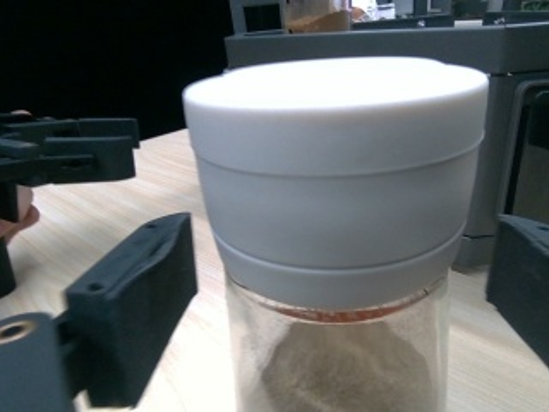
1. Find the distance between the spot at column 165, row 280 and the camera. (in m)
0.080
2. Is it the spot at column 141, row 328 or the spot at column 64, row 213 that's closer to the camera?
spot at column 141, row 328
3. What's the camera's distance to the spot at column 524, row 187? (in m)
0.194
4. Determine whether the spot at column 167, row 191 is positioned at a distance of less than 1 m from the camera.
yes
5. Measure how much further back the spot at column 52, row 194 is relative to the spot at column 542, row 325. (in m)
0.351
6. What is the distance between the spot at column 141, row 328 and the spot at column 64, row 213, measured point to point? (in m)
0.357
